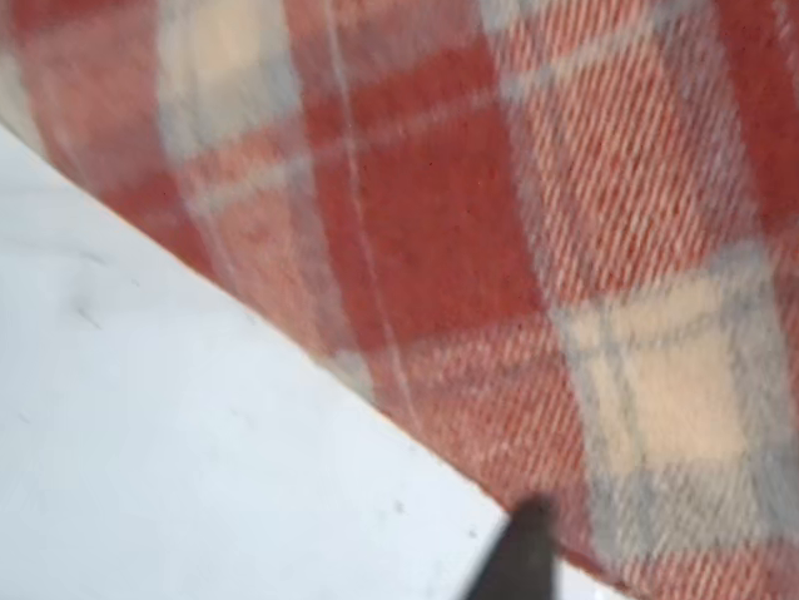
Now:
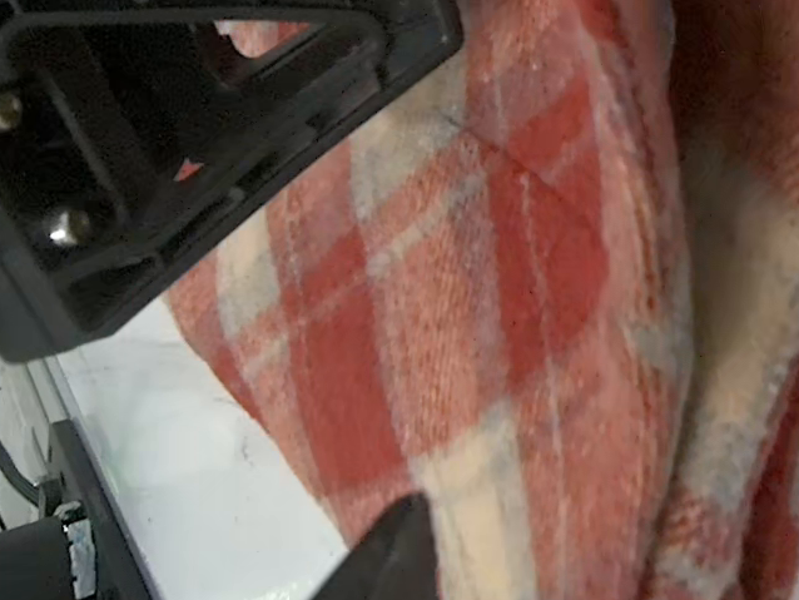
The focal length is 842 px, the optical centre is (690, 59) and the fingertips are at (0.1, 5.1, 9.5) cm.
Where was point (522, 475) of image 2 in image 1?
[781, 317]
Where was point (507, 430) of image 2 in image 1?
[757, 271]
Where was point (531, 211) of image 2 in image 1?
[797, 37]
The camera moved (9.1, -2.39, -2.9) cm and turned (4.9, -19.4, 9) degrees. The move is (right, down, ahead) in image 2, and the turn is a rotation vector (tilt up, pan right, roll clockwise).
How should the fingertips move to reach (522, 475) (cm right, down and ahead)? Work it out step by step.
In image 1: (781, 317)
Lens distortion: small
With the camera's turn undone = (781, 317) rotated by (-4.9, 19.4, -9) degrees = (1154, 388)
Disparity in x = 1154 - 522 = 632 px
Pixels from centre = 1154 - 690 = 464 px
Depth = (focal length * move right - pixels from centre * move ahead) / disparity = (842 * 9.1 - 464 * (-2.9)) / 632 = (7662.2 - (-1345.6)) / 632 = 9007.8 / 632 = 14.3 cm
Right of the camera ≈ -2.8 cm
Down from the camera ≈ 6.6 cm
From the fingertips = (right, down, depth) - fingertips = (-2.8, 6.6, 14.3) - (0.1, 5.1, 9.5) = (-2.9, 1.5, 4.8) cm
Between the fingers? no
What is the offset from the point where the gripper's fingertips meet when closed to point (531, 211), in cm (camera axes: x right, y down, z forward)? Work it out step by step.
In image 1: (797, 37)
Lens distortion: small
With the camera's turn undone = (797, 37) rotated by (-4.9, 19.4, -9) degrees = (1112, 68)
Disparity in x = 1112 - 531 = 581 px
Pixels from centre = 1112 - 690 = 422 px
Depth = (focal length * move right - pixels from centre * move ahead) / disparity = (842 * 9.1 - 422 * (-2.9)) / 581 = (7662.2 - (-1223.8)) / 581 = 8886 / 581 = 15.3 cm
Right of the camera ≈ -2.9 cm
Down from the camera ≈ 2.6 cm
From the fingertips = (right, down, depth) - fingertips = (-2.9, 2.6, 15.3) - (0.1, 5.1, 9.5) = (-3.0, -2.5, 5.8) cm
Between the fingers? no
